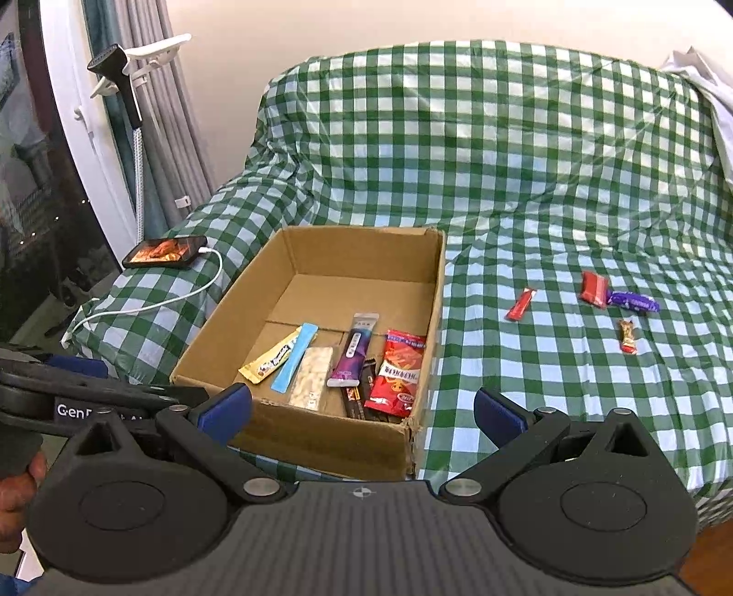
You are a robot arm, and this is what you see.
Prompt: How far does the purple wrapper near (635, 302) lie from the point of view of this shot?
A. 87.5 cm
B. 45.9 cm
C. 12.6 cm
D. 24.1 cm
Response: B

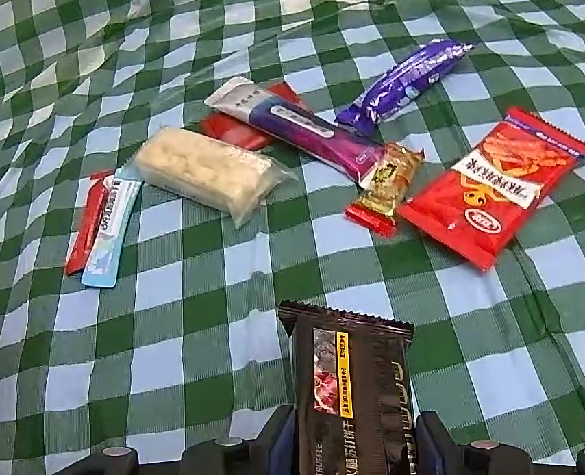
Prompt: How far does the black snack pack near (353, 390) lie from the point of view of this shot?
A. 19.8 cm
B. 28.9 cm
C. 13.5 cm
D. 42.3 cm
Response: C

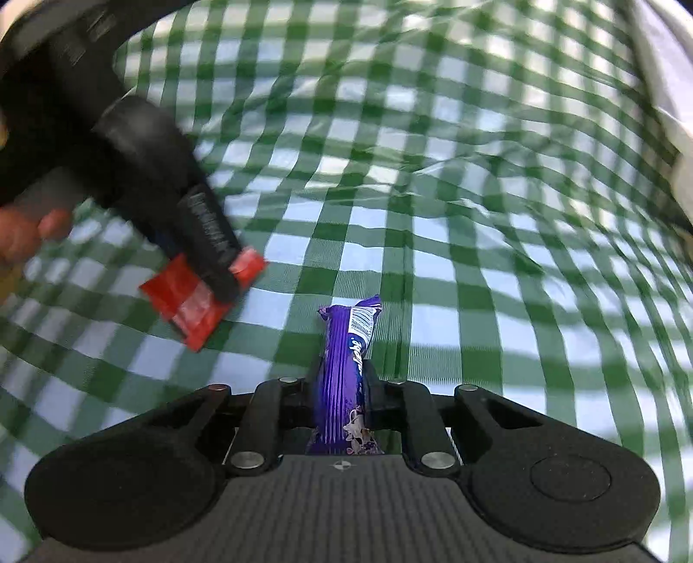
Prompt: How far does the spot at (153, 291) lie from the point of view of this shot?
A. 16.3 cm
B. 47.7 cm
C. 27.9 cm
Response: A

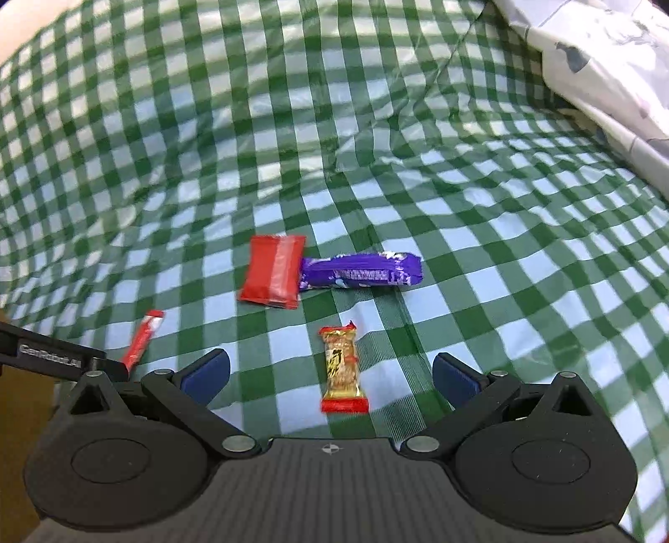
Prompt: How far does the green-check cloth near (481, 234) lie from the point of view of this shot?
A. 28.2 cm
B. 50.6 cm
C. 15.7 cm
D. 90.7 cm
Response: A

